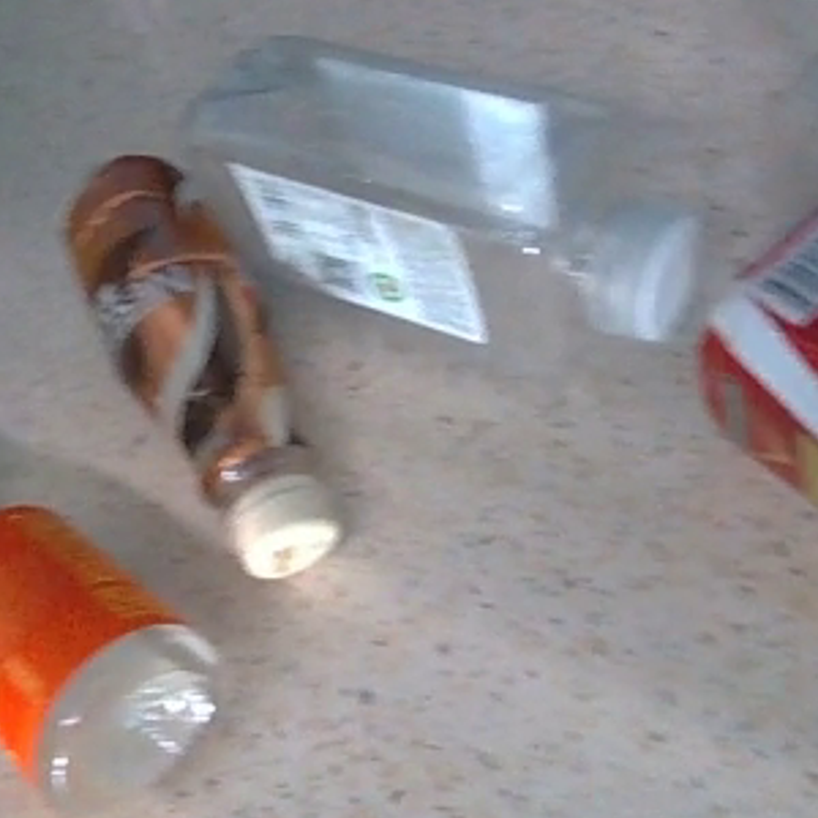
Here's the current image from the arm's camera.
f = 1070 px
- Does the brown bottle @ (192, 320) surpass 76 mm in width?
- no
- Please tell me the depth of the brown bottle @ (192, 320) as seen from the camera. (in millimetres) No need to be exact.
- 349 mm
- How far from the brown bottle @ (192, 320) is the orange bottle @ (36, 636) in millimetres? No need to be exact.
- 111 mm
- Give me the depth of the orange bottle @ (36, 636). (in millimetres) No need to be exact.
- 284 mm
